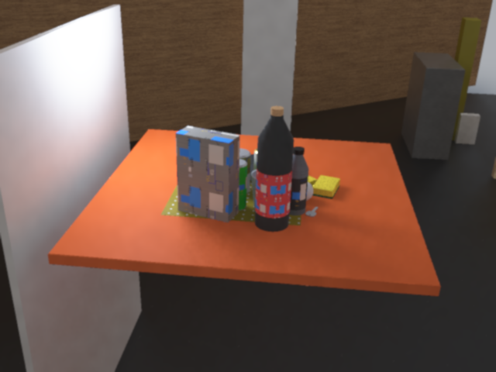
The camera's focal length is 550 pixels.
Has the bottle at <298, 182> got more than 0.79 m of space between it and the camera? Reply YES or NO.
YES
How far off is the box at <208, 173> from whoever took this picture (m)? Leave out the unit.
1.40
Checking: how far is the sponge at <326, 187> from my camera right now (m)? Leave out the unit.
1.59
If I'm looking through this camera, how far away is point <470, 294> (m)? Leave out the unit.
2.62
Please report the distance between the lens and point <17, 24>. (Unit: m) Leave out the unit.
3.61
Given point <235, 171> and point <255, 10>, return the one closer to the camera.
point <235, 171>
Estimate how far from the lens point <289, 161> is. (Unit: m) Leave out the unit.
1.33
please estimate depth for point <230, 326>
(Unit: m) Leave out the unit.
2.37
